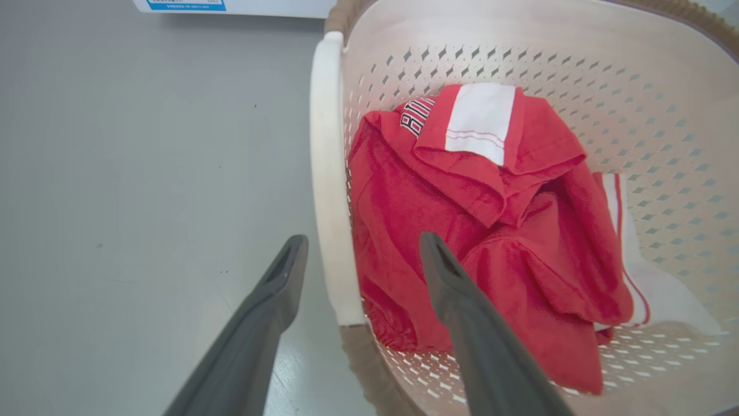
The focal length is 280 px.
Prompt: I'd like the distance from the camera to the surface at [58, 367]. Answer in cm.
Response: 19.9 cm.

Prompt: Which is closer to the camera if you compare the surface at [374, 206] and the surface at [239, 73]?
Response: The surface at [374, 206] sits closer.

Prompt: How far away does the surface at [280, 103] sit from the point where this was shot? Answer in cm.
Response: The surface at [280, 103] sits about 27.8 cm away.

